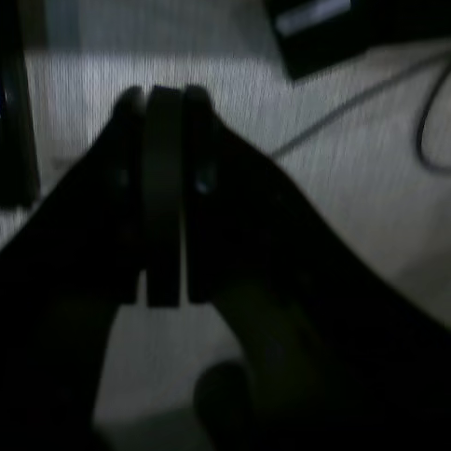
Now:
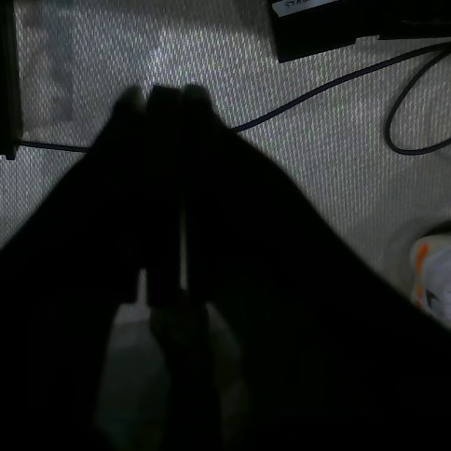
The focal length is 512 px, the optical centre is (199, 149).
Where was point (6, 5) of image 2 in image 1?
[16, 56]
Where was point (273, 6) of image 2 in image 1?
[276, 25]
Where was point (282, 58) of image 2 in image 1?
[295, 81]
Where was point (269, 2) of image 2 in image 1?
[272, 22]
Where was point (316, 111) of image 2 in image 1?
[340, 136]
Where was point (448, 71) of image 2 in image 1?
out of view
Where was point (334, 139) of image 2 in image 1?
[366, 165]
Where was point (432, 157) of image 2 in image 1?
out of view
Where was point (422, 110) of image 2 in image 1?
out of view
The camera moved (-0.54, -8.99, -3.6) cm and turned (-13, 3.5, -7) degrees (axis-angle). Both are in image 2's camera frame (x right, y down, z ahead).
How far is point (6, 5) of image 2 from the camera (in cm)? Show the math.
Same point in image 1: (16, 56)
Lens distortion: small
Corrected for the turn = (16, 56) rotated by (13, -3.5, 7) degrees = (-14, -102)
Parallax in y = -102 - 5 = -107 px
Pixels from centre = -102 - 149 = -251 px
Depth = (focal length × move down - pixels from centre × move ahead) / parallax = (512 × (-8.99) - (-251) × (-3.6)) / (-107) = (-4602.88 - 903.6) / (-107) = -5506.48 / (-107) = 51.5 cm
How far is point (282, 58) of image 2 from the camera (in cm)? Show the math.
Same point in image 1: (295, 81)
Lens distortion: small
Corrected for the turn = (295, 81) rotated by (13, -3.5, 7) degrees = (283, -30)
Parallax in y = -30 - 58 = -88 px
Pixels from centre = -30 - 149 = -179 px
Depth = (focal length × move down - pixels from centre × move ahead) / parallax = (512 × (-8.99) - (-179) × (-3.6)) / (-88) = (-4602.88 - 644.4) / (-88) = -5247.28 / (-88) = 59.6 cm
